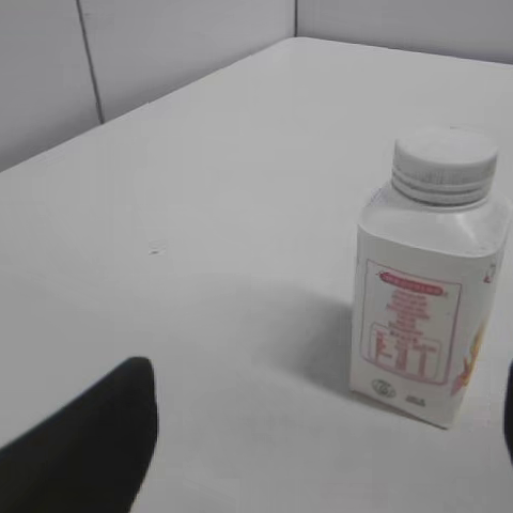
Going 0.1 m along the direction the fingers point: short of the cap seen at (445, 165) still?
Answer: nope
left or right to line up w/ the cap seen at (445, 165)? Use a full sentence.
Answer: The side of the gripper that the cap seen at (445, 165) is on is the right.
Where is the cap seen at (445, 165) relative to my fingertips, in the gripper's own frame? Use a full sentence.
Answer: Move 0.041 m to the right, 0.033 m up and 0.085 m forward.
